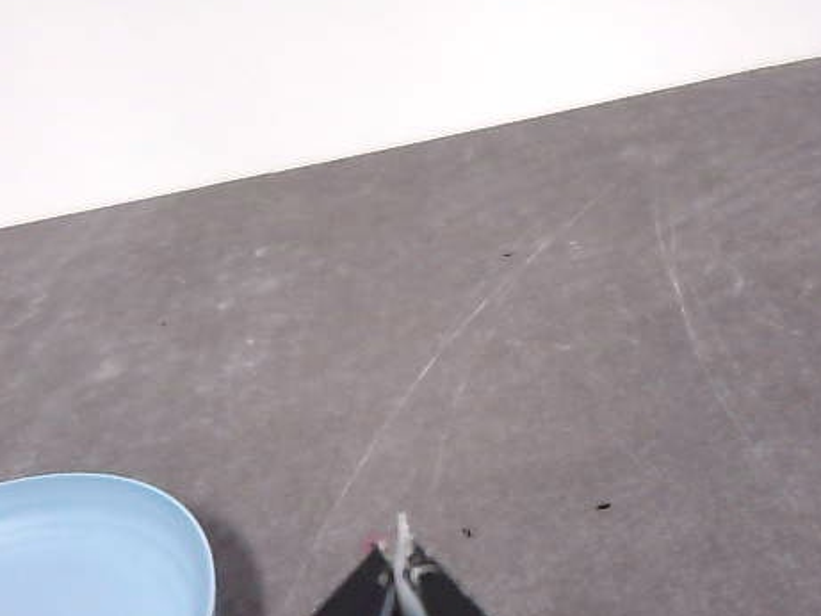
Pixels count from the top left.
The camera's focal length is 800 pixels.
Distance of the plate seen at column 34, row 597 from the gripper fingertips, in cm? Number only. 23.8
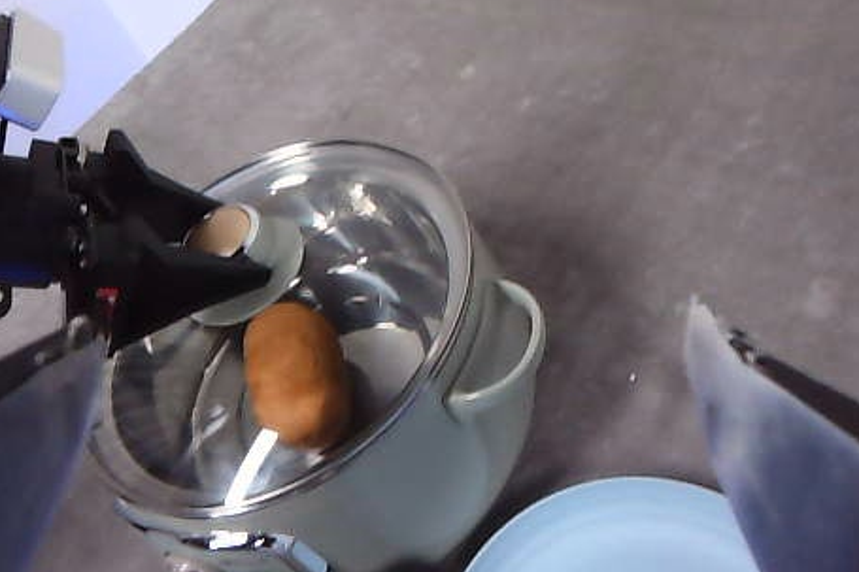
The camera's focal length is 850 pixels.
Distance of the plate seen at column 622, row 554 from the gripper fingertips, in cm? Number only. 36.3
